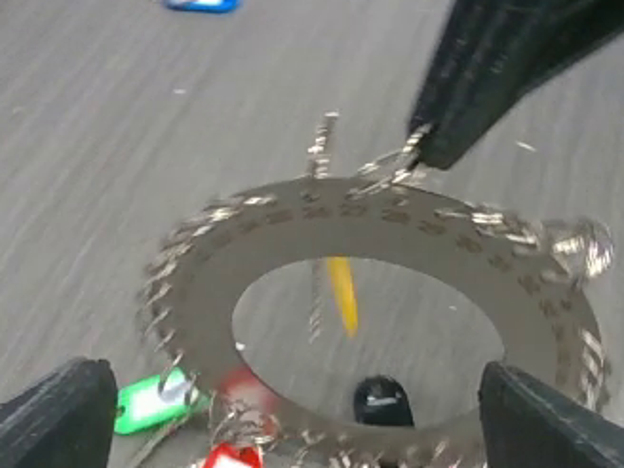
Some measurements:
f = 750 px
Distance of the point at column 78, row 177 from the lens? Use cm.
38.8

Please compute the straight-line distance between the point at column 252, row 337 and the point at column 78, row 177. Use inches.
5.4

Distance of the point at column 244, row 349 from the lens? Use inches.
12.6

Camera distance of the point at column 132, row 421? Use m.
0.294

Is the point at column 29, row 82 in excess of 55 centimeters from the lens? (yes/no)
No

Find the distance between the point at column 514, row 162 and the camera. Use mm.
384

